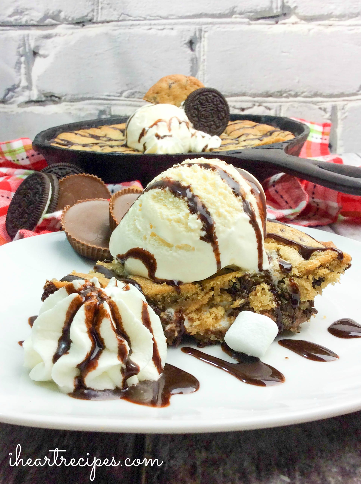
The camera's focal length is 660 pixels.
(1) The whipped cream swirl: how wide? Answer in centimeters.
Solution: 5.4
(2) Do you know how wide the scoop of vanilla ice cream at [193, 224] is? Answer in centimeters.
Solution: 6.8
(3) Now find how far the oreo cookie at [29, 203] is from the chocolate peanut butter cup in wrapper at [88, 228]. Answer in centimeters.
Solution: 6.4
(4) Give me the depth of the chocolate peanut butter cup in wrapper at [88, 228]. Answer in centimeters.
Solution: 35.5
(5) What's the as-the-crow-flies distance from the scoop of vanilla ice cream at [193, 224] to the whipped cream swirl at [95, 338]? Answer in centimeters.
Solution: 6.6
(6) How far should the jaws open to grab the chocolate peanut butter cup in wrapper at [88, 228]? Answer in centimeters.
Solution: 3.4
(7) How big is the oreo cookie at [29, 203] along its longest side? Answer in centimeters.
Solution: 4.4
